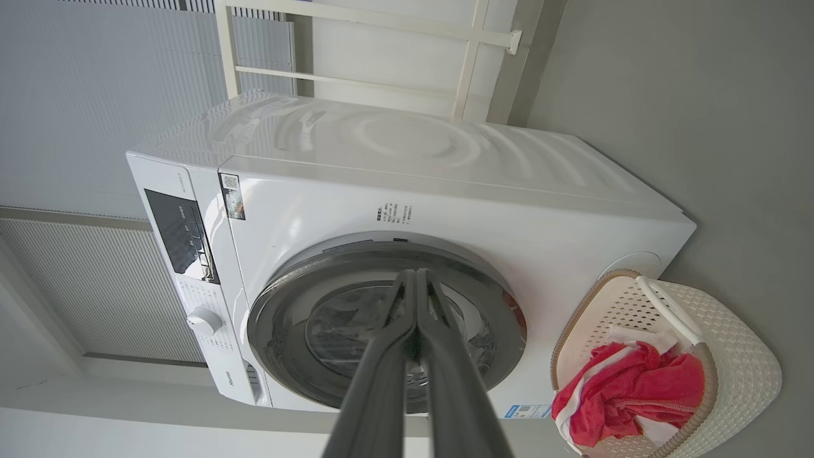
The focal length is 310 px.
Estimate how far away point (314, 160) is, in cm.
45.7
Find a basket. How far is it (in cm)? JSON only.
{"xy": [631, 301], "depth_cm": 51.3}
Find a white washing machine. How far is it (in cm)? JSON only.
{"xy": [312, 194], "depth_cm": 42.0}
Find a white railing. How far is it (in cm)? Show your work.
Position in the image: (473, 34)
Endpoints: (222, 60), (475, 60)
Span in pixels = 475 − 222 = 253 px
Actual span ≈ 91.6 cm
Depth = focal length × actual span ÷ span in pixels = 310 × 91.6 ÷ 253 = 112.2 cm
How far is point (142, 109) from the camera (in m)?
1.385
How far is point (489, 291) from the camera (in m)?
0.464
